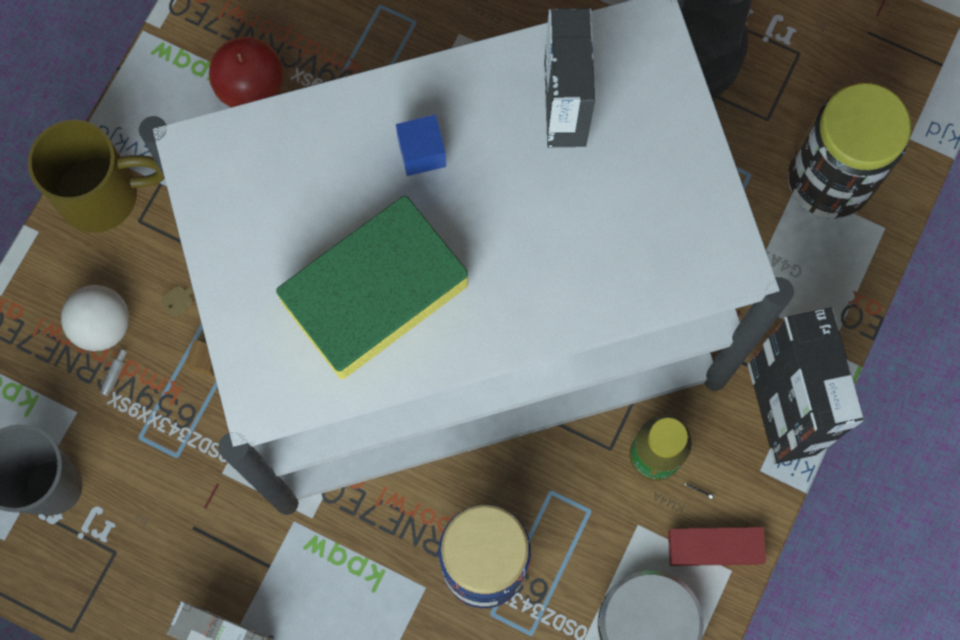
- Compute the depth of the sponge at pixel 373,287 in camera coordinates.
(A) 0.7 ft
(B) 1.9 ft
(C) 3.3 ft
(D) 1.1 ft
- C
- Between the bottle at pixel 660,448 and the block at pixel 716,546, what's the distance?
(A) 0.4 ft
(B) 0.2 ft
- A
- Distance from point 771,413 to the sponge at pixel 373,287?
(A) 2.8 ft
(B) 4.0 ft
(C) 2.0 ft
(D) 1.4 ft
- D
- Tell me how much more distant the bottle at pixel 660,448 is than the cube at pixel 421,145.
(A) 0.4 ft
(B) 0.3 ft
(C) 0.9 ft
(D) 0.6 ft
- D
